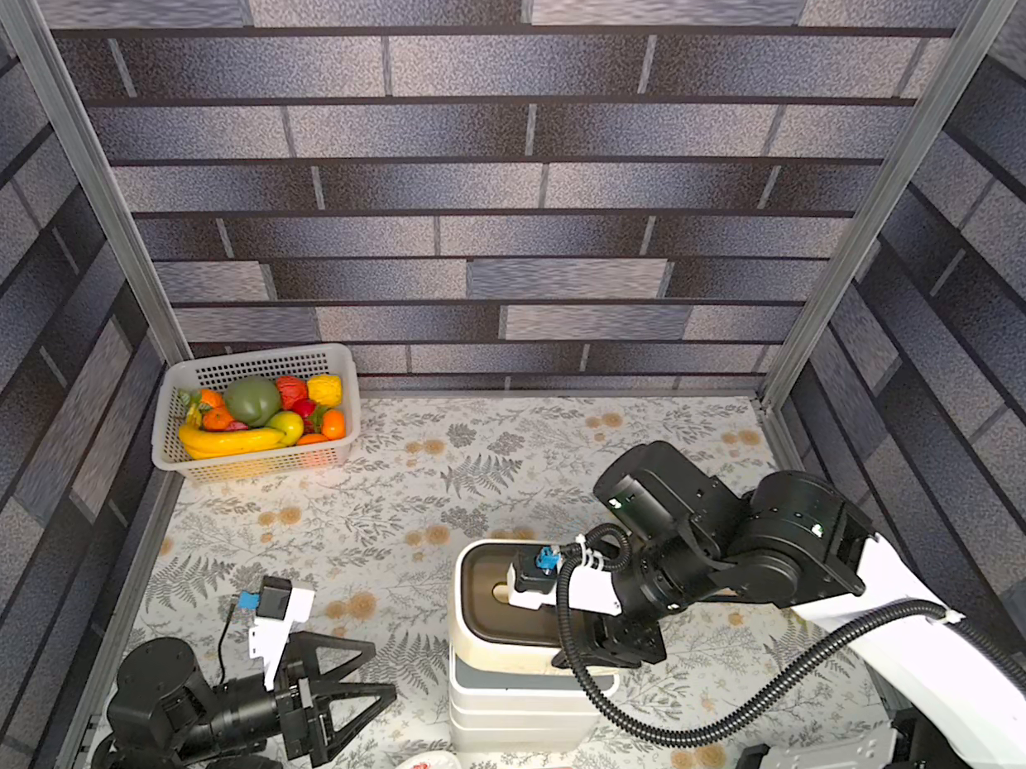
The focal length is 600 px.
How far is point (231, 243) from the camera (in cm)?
101.5
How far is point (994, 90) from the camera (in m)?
0.755
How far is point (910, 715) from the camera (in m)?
0.497
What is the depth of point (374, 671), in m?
0.879
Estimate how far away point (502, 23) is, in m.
0.783
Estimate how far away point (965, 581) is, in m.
0.794
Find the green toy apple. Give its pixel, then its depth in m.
(290, 422), 1.068 m
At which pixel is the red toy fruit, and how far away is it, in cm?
(292, 389), 115.2 cm
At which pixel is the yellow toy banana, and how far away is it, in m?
(195, 442), 1.068 m
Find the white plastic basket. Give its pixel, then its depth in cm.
(252, 413), 108.9 cm
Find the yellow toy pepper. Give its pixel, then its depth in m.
(325, 389), 1.166 m
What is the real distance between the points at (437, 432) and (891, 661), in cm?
85.6
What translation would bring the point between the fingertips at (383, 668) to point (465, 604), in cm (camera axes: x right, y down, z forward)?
8.0, -6.6, -1.4
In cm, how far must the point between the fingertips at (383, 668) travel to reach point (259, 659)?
11.8
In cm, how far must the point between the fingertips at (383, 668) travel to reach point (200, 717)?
16.6
